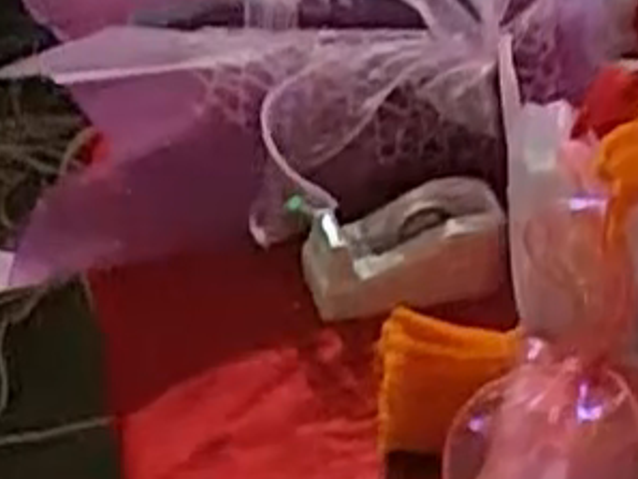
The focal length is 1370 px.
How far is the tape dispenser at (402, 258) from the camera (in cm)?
69.1
